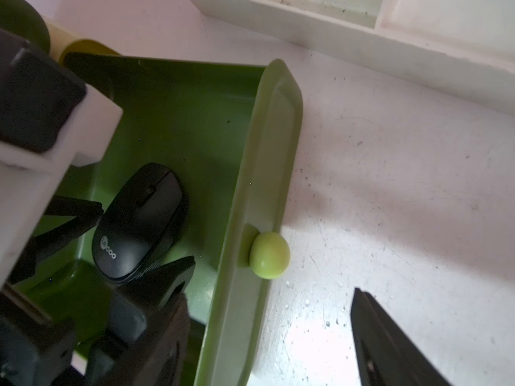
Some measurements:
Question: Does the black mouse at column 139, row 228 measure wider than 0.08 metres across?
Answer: No

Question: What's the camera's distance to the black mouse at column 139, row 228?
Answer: 203 millimetres

